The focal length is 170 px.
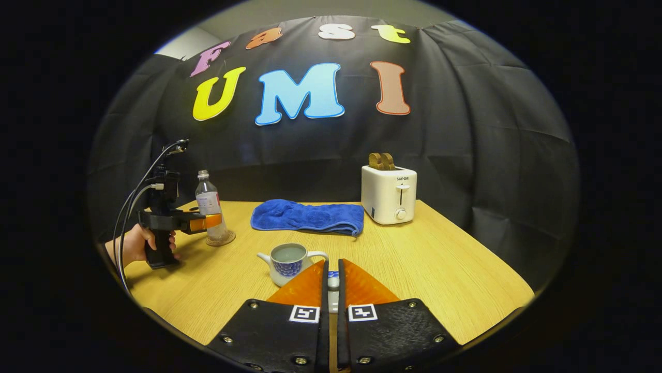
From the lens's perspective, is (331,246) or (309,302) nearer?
(309,302)

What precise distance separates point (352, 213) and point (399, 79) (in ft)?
2.156

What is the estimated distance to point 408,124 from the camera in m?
0.569

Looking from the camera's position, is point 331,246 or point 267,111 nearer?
point 331,246

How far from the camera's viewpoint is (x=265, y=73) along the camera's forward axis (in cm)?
50.6

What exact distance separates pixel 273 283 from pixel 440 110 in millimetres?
848

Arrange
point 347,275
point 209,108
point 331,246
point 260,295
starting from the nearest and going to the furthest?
point 347,275, point 260,295, point 331,246, point 209,108

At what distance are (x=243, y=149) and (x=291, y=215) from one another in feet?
1.292

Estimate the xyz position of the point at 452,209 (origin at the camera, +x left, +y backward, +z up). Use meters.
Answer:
(-0.499, -0.551, -0.088)

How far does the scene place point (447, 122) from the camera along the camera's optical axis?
507 mm

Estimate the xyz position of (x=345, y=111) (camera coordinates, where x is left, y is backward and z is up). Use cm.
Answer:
(-4.8, -55.7, 34.3)

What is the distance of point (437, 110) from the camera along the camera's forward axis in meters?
0.519

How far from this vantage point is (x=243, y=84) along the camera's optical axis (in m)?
0.516

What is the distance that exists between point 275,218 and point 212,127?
22.98 inches

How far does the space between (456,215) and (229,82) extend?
1229 millimetres

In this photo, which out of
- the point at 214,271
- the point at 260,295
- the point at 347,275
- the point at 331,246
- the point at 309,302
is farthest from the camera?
the point at 331,246

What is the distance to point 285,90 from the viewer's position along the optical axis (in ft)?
1.747

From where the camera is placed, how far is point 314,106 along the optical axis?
21.68 inches

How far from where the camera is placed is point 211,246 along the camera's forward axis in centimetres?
31.6

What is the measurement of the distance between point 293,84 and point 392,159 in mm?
515

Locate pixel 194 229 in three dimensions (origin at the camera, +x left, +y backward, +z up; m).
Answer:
(0.298, -0.251, -0.093)

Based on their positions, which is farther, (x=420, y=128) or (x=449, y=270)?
(x=420, y=128)

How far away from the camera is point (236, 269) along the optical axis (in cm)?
24.8
